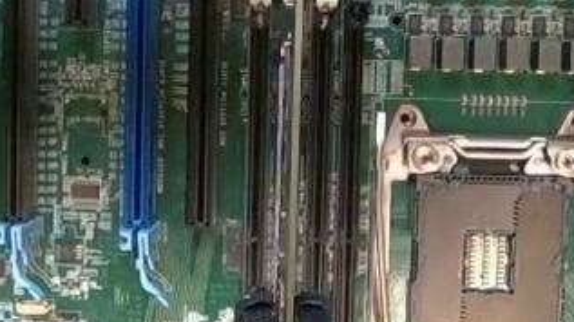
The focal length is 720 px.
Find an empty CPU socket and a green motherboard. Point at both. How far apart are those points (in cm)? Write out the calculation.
Empty CPU socket: pixel (489, 257), depth ≈ 23.6 cm
Green motherboard: pixel (84, 149), depth ≈ 24.1 cm
Gap across the image ≈ 14.0 cm
Depth gap = 24.1 - 23.6 = 0.5 cm
Straight-line distance = √(gap across the image² + depth gap²) = √(14.0² + 0.5²) = 14.0 cm
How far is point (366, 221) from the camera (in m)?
0.236
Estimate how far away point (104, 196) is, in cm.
24.1
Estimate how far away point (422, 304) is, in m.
0.236
